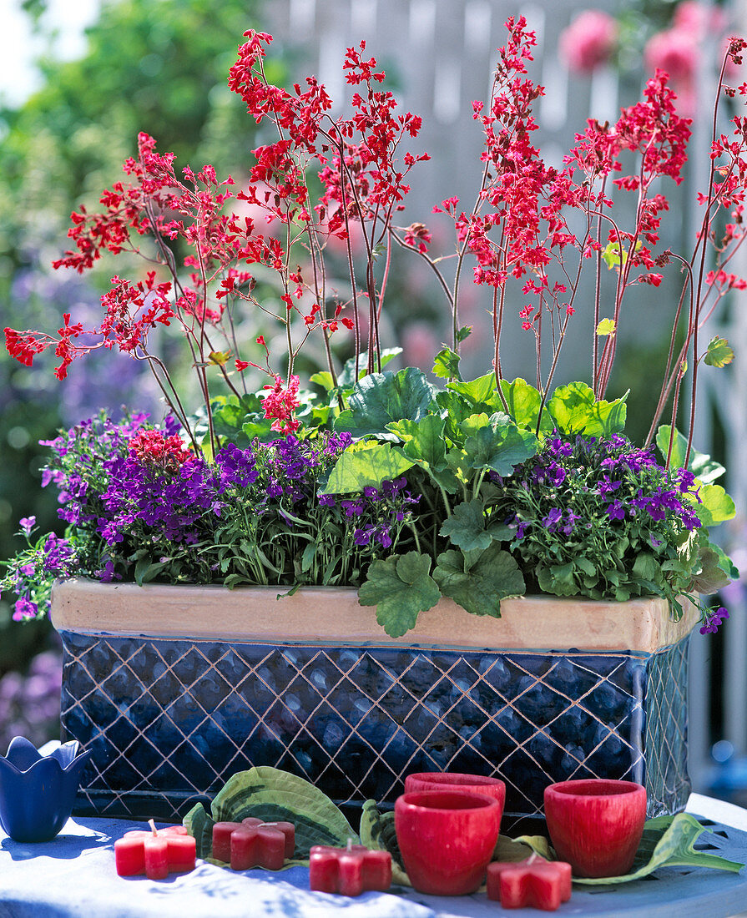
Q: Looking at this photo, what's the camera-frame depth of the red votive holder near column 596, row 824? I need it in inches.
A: 32.3 in
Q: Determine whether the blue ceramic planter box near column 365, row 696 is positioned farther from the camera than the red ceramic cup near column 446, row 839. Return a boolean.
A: true
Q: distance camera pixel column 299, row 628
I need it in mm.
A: 927 mm
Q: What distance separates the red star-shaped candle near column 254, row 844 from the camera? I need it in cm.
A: 84.2 cm
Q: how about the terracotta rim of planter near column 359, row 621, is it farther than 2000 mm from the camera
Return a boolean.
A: false
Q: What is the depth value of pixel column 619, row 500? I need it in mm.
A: 893 mm
